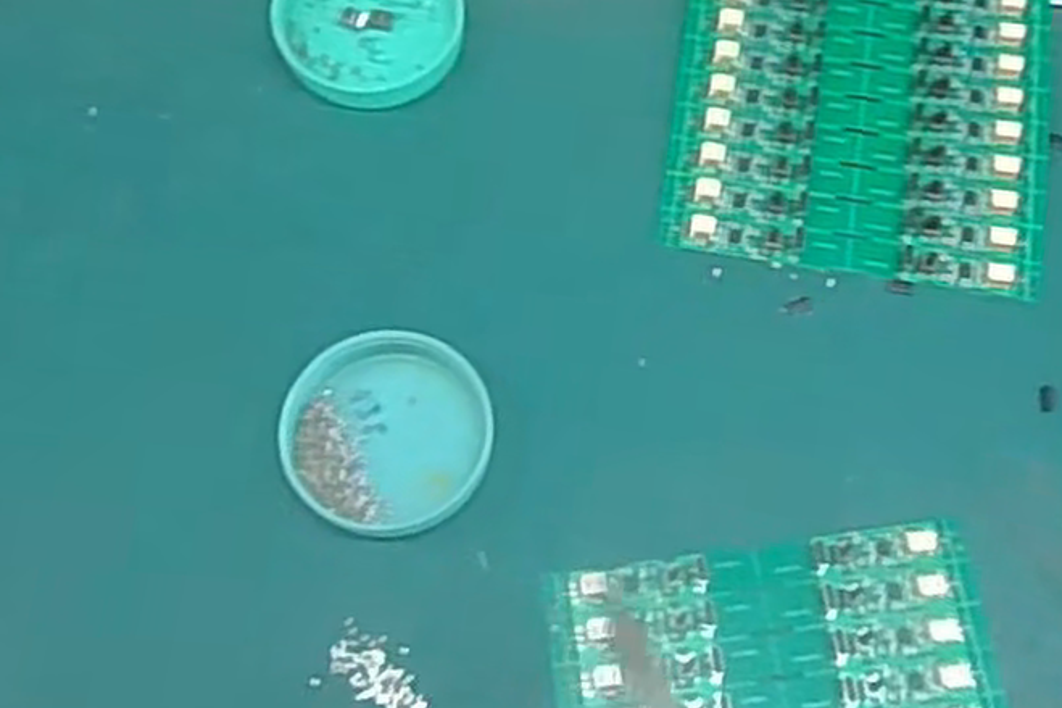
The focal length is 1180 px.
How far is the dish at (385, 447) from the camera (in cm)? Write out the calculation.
Opposite edges: (276, 434), (494, 434)
Actual span ≈ 7.0 cm
Span in pixels = 494 − 276 = 218 px
Depth = focal length × actual span ÷ span in pixels = 1180 × 7.0 ÷ 218 = 37.9 cm
